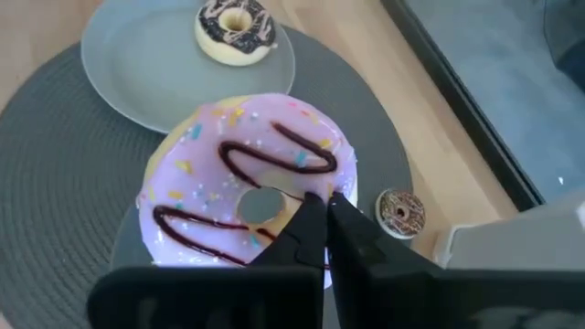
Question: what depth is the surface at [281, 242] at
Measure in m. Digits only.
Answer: 0.068

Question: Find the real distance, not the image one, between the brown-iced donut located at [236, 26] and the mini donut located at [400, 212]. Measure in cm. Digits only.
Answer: 25.2

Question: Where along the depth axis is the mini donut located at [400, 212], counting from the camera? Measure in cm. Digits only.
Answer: 27.8

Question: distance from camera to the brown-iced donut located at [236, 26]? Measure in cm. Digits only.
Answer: 31.0

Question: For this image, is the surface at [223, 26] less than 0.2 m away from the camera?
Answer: no

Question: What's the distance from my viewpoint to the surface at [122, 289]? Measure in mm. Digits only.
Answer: 35

